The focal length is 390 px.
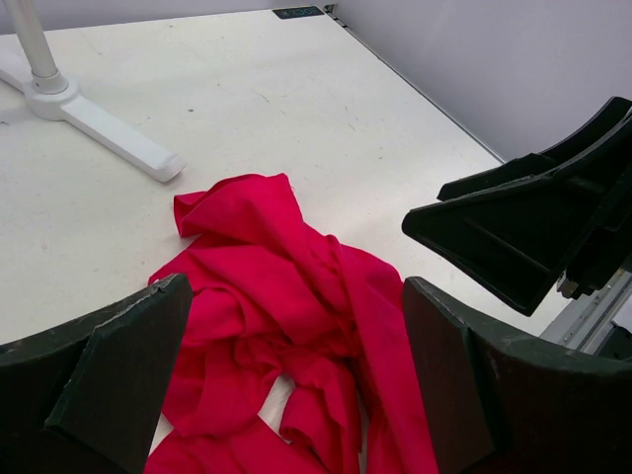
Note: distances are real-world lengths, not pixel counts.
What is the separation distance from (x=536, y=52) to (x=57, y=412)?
0.72 meters

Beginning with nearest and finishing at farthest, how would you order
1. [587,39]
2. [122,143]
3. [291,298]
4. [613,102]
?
[613,102], [291,298], [122,143], [587,39]

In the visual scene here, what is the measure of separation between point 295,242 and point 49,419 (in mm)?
247

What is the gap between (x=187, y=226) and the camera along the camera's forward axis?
37.0cm

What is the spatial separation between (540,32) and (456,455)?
0.67 meters

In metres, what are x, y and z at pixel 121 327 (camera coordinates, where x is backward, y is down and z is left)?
(-0.099, 0.022, 0.048)

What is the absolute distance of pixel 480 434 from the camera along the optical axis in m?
0.08

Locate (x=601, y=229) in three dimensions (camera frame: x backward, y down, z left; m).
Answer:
(-0.182, -0.005, -0.139)

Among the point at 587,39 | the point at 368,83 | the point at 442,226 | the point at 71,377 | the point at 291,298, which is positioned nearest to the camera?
the point at 71,377

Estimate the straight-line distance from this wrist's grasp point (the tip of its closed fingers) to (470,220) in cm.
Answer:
10.4

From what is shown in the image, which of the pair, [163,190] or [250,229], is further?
[163,190]

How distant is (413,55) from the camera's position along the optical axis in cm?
73.5

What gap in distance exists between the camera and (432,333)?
11.4 cm

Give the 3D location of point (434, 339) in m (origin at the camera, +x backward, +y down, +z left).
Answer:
(-0.113, 0.029, -0.037)

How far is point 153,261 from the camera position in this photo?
379mm

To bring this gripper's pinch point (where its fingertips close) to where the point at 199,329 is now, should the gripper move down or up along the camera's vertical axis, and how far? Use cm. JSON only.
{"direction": "down", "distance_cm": 5.0}

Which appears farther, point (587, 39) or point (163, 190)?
point (587, 39)

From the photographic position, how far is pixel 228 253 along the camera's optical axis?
0.33m

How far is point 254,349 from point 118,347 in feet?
0.73

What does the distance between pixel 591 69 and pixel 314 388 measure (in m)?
0.58

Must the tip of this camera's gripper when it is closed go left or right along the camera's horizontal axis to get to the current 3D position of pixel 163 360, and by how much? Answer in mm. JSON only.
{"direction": "left", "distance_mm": 42}

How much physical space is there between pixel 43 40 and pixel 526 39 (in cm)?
64.3

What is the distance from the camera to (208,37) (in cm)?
62.2

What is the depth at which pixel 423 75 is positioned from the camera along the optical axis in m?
0.74

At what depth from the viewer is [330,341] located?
0.32m

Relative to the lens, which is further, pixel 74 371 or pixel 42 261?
pixel 42 261

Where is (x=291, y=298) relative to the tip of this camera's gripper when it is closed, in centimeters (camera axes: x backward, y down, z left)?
(-15.3, 2.8, 0.8)
